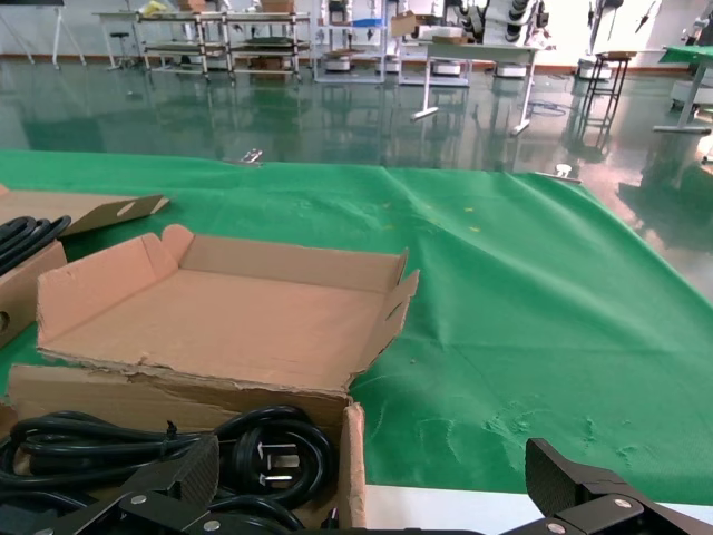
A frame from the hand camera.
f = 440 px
Input: What margin of depth does point (193, 91) have over point (247, 172), in mm?
Output: Around 3672 mm
Input: Could you tell me how far apart point (361, 175) and point (193, 91) really are, in mm?
Output: Around 4364 mm
Input: Point (533, 313) and point (529, 363): which one is nearer to the camera?
Output: Point (529, 363)
Input: Quick one: depth of point (665, 264), in mm?
Output: Around 467 mm
